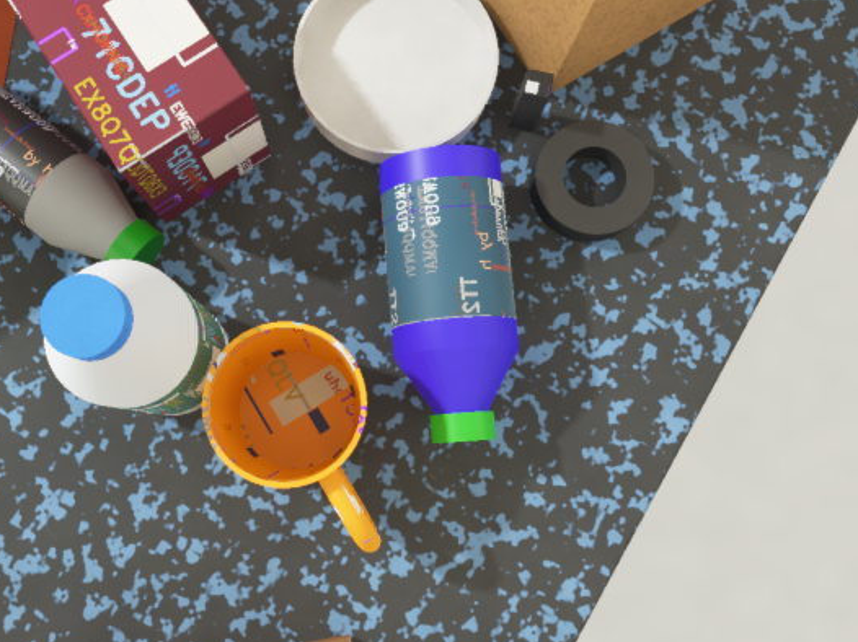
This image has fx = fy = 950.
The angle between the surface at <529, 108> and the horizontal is 90°.
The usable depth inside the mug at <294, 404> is 3.0 in.
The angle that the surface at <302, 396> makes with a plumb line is 90°.
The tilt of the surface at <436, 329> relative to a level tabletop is 21°.
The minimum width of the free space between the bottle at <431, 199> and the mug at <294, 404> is 0.8 in.
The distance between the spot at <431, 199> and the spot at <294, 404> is 5.0 in.
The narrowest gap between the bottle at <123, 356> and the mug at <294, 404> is 0.2 in.
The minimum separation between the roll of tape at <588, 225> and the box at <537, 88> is 0.4 in.
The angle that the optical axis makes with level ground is 82°.
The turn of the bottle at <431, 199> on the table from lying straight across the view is 85°.
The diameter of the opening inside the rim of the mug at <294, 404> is 2.6 in.
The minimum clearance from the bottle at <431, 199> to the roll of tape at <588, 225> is 0.8 in.
